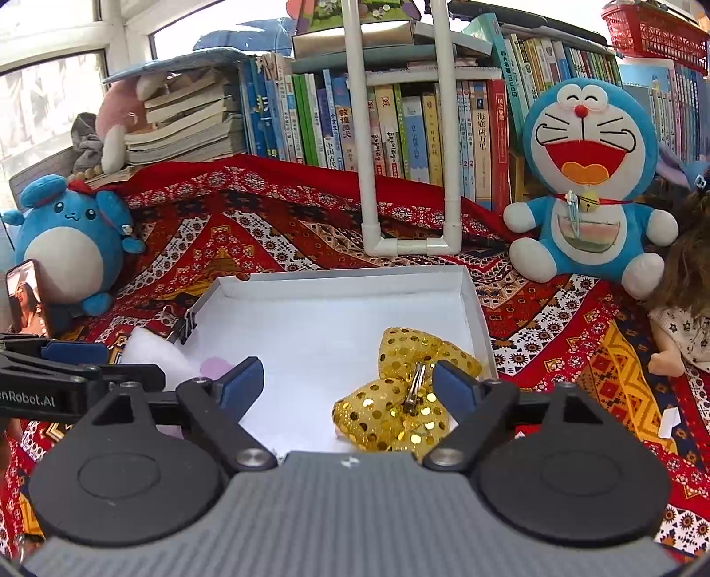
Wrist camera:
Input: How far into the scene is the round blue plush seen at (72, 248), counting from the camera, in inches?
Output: Depth: 13.7 inches.
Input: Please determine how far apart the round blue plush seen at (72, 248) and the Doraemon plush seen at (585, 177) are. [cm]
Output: About 65.5 centimetres apart.
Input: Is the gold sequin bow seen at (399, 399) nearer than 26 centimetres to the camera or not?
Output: yes
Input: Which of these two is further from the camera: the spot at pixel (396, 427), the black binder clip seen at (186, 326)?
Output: That would be the black binder clip seen at (186, 326).
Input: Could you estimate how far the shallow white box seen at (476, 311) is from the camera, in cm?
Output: The shallow white box seen at (476, 311) sits about 27.5 centimetres away.
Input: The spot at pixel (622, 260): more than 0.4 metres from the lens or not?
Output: no
